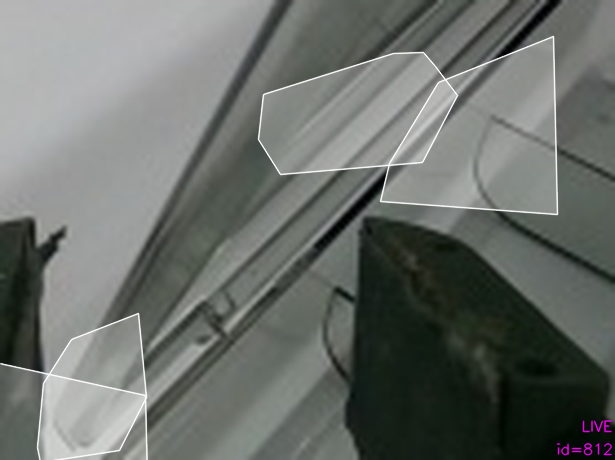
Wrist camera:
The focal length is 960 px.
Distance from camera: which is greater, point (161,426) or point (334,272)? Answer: point (334,272)
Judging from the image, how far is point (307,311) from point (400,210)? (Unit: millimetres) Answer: 50mm
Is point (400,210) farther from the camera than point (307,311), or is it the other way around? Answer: point (400,210)
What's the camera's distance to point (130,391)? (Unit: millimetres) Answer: 135mm
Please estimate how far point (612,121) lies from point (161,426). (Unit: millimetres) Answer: 162mm
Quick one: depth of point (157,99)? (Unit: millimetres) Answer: 242mm
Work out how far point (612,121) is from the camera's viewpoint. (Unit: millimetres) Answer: 256mm
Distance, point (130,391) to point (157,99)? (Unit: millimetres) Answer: 122mm
